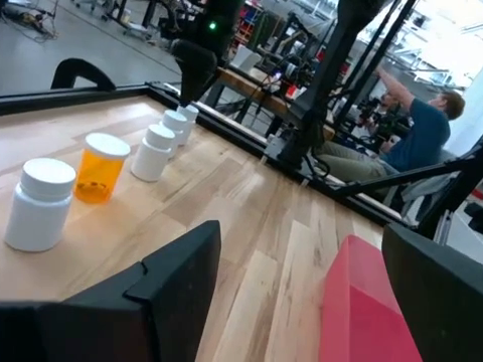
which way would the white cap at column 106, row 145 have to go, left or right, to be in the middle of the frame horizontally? right
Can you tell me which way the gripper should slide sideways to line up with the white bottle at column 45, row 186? left
